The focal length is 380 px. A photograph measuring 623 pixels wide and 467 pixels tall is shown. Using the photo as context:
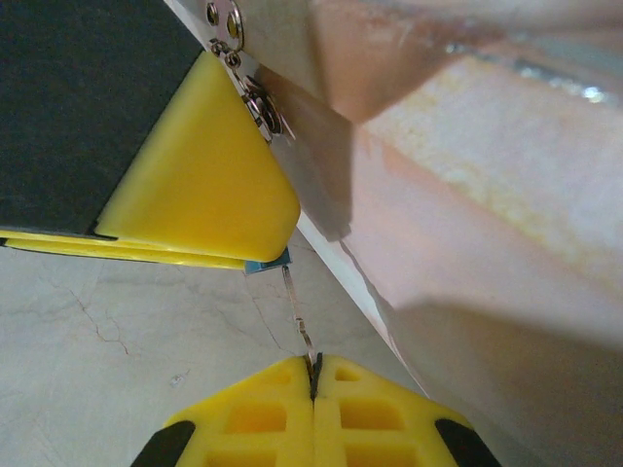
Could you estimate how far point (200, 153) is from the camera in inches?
2.52

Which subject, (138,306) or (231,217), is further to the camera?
(138,306)

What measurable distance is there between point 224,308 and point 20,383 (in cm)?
13.2

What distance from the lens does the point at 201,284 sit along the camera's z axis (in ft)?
0.692

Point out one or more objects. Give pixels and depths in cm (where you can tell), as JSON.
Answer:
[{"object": "thin grey key", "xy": [300, 321], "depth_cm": 17.5}, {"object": "teal-blue padlock", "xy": [269, 263]}]

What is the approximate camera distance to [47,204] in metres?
0.055

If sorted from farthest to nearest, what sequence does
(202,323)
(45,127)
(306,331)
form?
(202,323), (306,331), (45,127)

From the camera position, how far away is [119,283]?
0.231 metres

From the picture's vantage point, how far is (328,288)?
0.605 feet

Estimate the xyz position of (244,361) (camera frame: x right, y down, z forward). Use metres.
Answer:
(-0.029, 0.060, 0.179)

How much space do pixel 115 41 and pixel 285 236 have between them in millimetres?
47

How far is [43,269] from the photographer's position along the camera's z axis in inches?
10.29

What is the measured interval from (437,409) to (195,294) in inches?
6.50

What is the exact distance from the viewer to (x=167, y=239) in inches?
2.52

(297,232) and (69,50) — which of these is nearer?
(69,50)

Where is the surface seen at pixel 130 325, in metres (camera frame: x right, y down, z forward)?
(-0.098, 0.051, 0.212)

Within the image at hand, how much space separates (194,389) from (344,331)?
0.253 feet

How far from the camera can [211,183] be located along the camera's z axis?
6.7 cm
